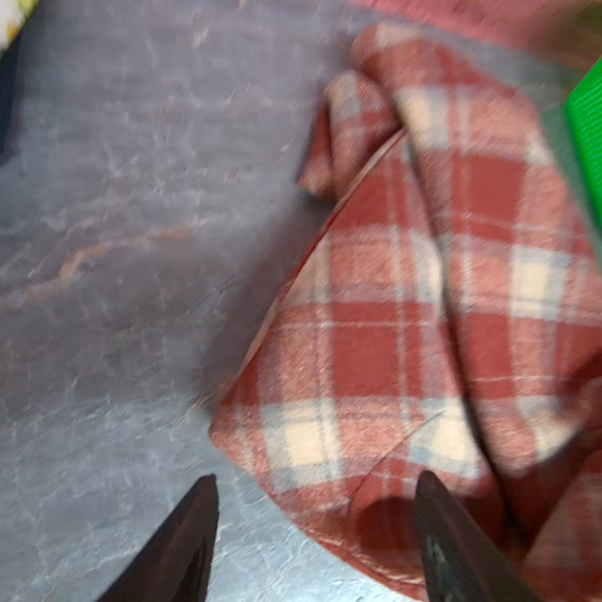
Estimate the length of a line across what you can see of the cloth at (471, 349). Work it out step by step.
Real size ≈ 25.7 cm
Edge pixels: (268, 493), (595, 263)
Apparent size = √((595 − 268)² + (493 − 263)²) = 400 px
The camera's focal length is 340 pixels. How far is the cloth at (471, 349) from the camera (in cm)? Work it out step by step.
Depth = focal length × real size / apparent size = 340 × 25.7 / 400 = 21.8 cm
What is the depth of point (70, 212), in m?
0.208
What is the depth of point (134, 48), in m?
0.254
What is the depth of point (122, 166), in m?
0.226
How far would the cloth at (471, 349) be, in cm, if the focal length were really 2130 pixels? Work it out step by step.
Depth = focal length × real size / apparent size = 2130 × 25.7 / 400 = 136.9 cm
